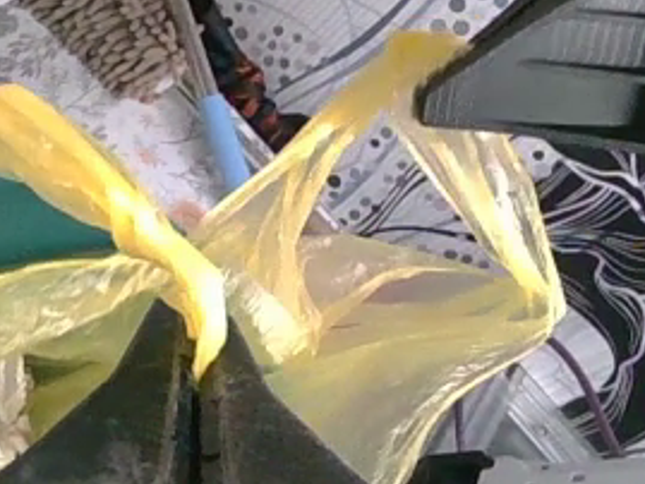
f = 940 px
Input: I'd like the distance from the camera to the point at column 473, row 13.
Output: 81.3 cm
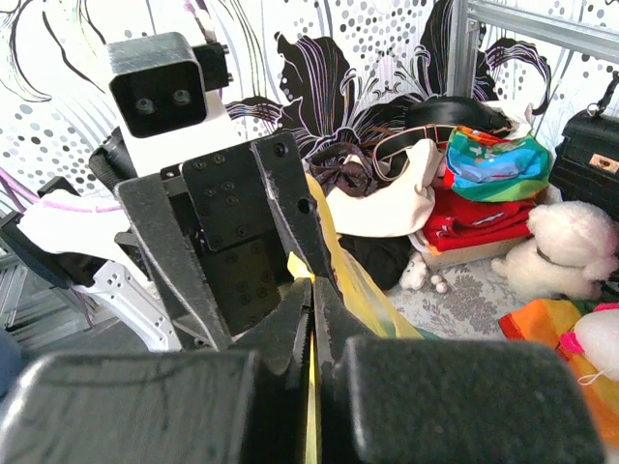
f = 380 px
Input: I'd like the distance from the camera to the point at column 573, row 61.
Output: 63.0 cm
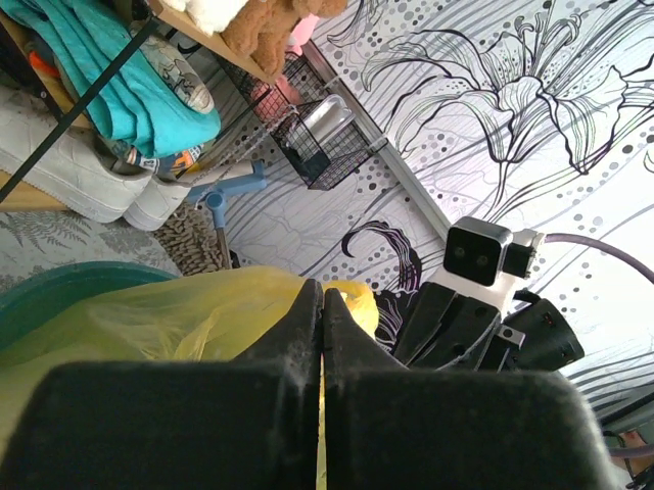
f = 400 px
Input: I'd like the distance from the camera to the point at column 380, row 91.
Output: 81.3 cm
